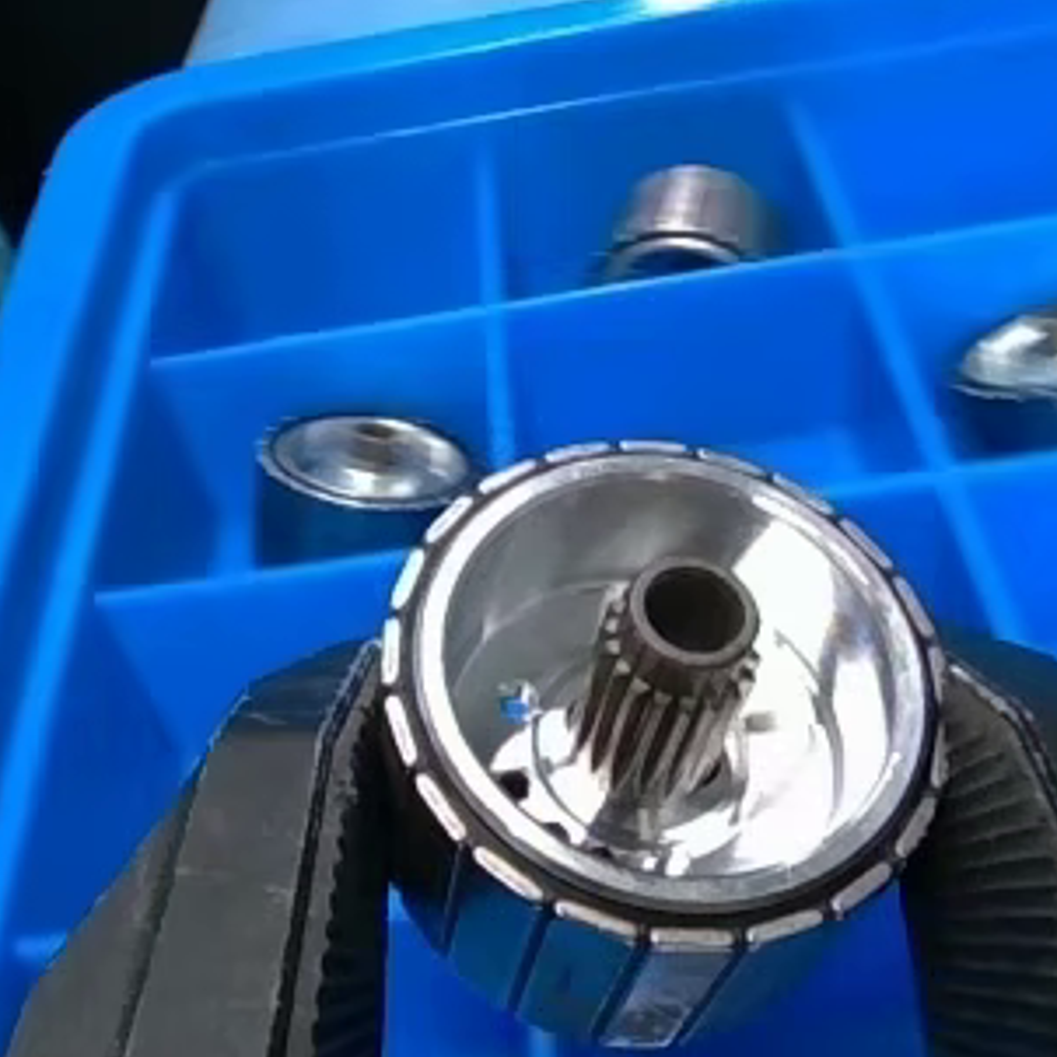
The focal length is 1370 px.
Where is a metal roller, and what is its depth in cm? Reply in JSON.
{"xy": [663, 677], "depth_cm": 7.7}
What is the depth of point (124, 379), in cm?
18.8
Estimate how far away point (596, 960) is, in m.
0.078
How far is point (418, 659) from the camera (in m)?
0.085
